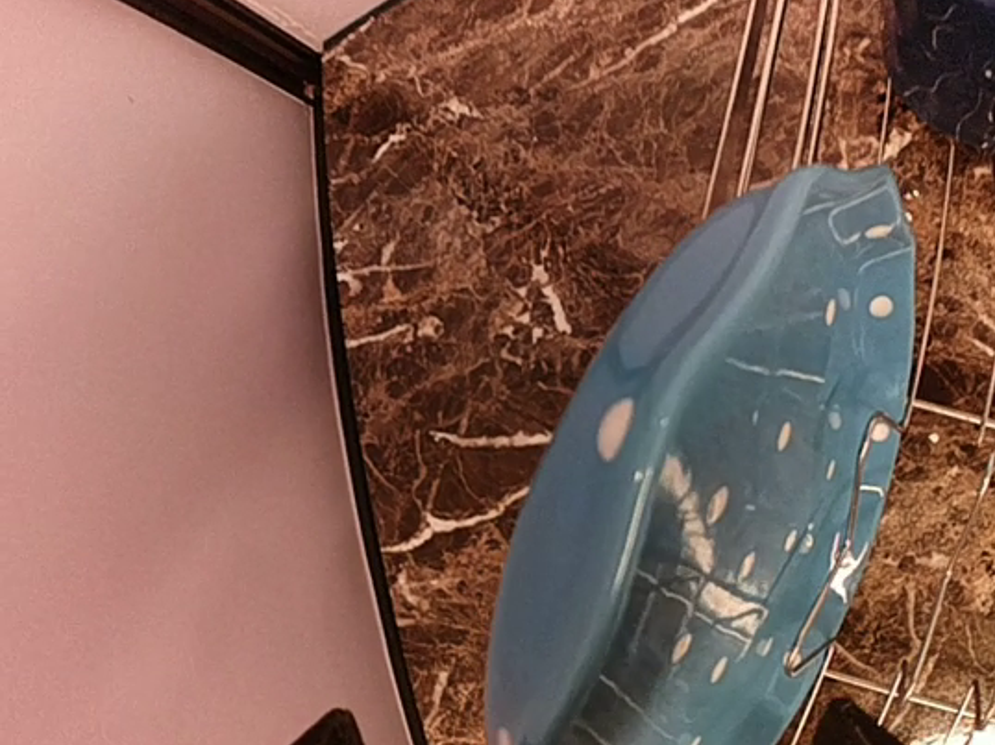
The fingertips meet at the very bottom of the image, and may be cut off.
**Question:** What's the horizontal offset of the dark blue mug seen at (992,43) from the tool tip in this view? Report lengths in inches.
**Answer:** 5.0 in right

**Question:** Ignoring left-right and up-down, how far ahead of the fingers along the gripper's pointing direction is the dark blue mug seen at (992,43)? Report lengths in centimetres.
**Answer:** 11.6 cm

